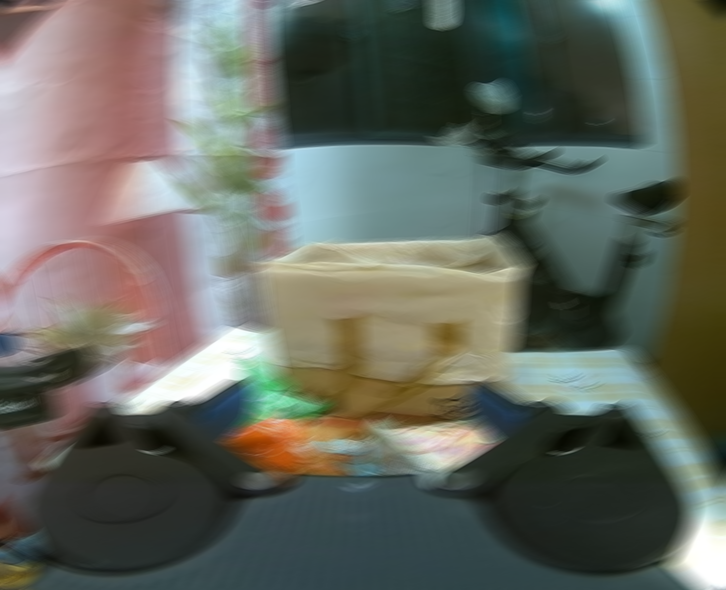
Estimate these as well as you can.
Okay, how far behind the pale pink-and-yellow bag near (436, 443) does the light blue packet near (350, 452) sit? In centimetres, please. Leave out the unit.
7.8

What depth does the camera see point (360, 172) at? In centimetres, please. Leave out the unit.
138.1

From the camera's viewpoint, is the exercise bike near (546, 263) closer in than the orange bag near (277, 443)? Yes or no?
no

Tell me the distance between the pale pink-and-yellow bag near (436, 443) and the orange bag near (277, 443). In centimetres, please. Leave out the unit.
13.2

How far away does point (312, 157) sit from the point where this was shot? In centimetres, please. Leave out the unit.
126.3

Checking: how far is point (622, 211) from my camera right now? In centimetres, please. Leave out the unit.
101.7

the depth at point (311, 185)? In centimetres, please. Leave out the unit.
129.2

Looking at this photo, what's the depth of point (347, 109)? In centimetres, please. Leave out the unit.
143.7

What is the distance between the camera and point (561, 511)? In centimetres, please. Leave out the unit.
4.1

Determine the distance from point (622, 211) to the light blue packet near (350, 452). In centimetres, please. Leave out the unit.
135.8

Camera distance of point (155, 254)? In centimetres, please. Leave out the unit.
60.9

